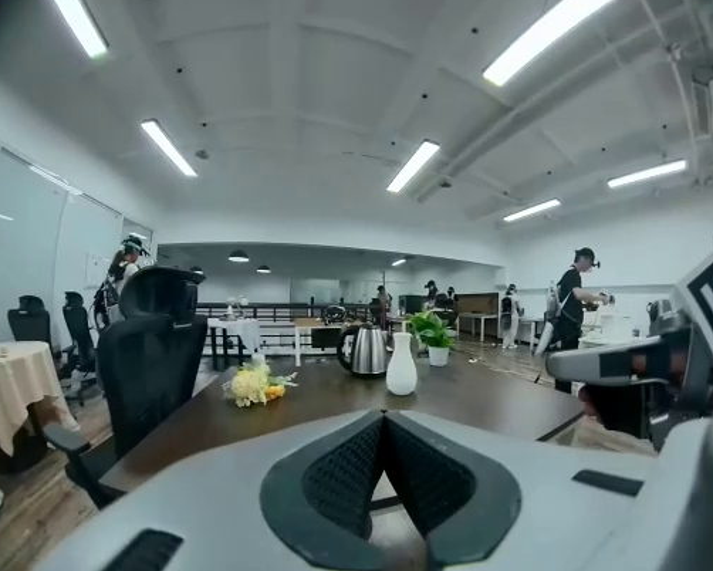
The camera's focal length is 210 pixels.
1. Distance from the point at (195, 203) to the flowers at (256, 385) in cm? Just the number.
450
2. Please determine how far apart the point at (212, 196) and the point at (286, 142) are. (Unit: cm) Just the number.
172
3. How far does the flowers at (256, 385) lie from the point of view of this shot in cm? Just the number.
53
